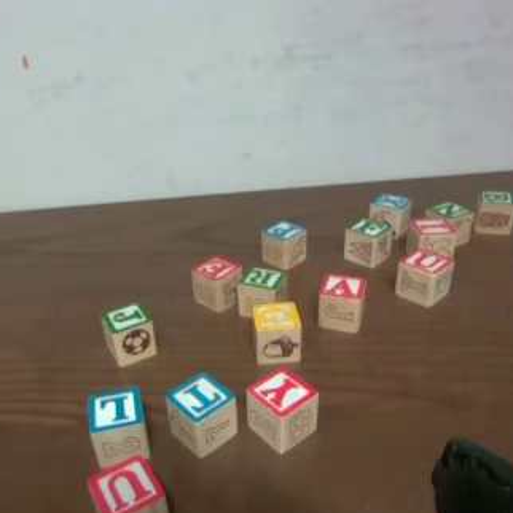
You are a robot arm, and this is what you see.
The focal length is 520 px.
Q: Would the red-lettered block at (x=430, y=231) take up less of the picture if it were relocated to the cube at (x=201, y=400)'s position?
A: no
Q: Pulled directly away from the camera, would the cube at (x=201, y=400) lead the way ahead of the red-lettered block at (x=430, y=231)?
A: no
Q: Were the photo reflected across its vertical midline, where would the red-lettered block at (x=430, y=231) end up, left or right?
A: left
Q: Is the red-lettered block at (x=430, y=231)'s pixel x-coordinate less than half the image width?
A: no
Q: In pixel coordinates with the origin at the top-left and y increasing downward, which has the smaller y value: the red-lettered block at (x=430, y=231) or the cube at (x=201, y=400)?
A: the red-lettered block
